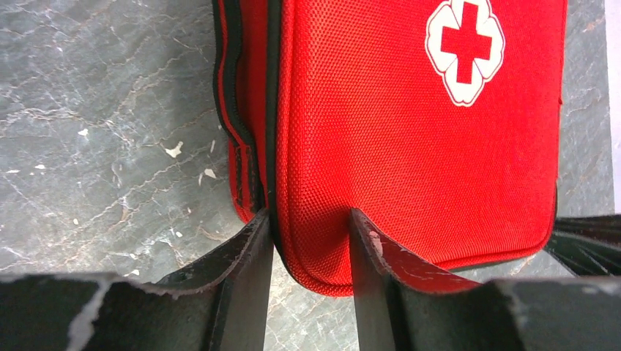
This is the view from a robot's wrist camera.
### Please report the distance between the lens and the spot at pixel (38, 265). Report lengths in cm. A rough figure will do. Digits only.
16

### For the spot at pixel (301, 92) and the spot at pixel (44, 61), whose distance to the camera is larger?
spot at pixel (44, 61)

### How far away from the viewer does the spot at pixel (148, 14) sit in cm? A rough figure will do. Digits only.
18

